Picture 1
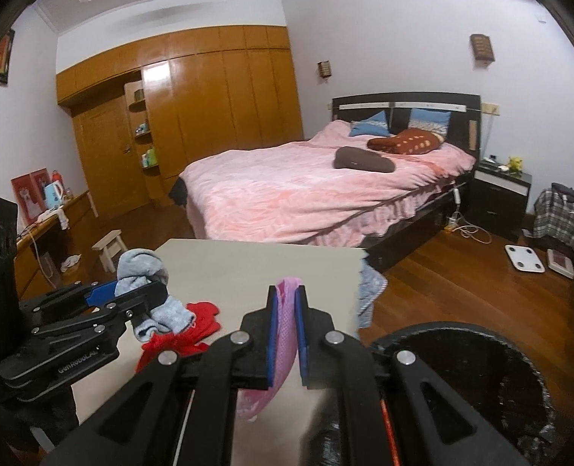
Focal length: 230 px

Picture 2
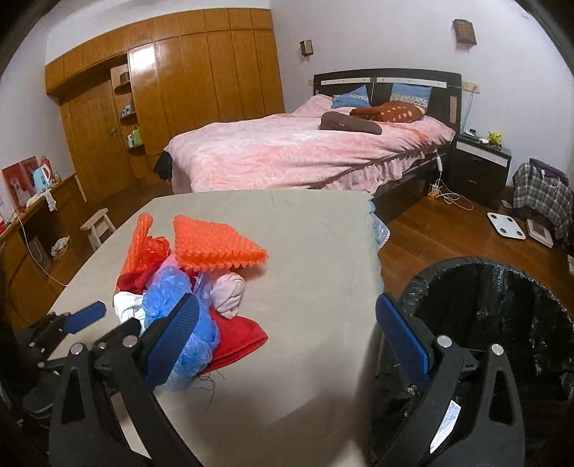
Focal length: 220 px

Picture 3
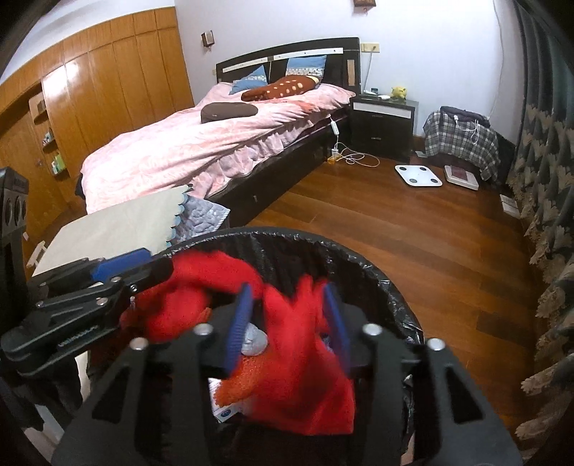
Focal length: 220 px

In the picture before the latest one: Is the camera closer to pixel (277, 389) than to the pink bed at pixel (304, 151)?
yes
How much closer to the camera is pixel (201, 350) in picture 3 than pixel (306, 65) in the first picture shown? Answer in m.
2.74 metres
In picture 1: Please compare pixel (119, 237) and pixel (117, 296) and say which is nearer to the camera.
pixel (117, 296)
